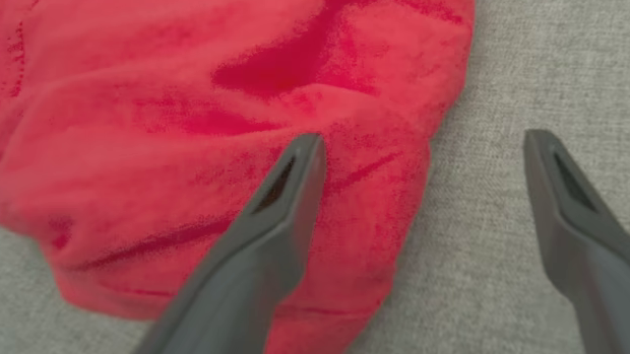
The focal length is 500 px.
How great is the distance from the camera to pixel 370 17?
5.51 inches

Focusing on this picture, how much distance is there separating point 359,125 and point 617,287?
0.063m

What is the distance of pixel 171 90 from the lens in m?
0.125

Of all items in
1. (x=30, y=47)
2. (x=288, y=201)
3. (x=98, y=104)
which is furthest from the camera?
(x=30, y=47)

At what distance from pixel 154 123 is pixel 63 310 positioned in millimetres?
78

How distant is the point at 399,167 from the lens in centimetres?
11.3

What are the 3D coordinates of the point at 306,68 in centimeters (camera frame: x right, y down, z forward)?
(-0.2, -2.9, 13.4)

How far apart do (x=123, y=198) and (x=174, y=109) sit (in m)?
0.026

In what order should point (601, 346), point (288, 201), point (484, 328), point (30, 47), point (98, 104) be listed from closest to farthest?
point (601, 346) → point (288, 201) → point (484, 328) → point (98, 104) → point (30, 47)

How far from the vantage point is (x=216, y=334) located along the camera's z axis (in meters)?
0.072

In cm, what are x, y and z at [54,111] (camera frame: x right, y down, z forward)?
(-6.3, -1.7, 13.4)

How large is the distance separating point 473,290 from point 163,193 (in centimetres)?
7.1

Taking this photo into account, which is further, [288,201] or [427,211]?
[427,211]

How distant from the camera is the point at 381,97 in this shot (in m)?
0.124

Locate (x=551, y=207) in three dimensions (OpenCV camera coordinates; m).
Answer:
(0.040, 0.006, 0.081)

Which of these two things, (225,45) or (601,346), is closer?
(601,346)

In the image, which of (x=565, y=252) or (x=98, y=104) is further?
(x=98, y=104)

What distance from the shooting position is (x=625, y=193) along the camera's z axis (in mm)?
111

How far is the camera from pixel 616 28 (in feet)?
0.460

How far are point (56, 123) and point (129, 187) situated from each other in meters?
0.038

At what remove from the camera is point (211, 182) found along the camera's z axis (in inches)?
4.27

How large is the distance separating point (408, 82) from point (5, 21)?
140mm

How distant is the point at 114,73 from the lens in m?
0.134
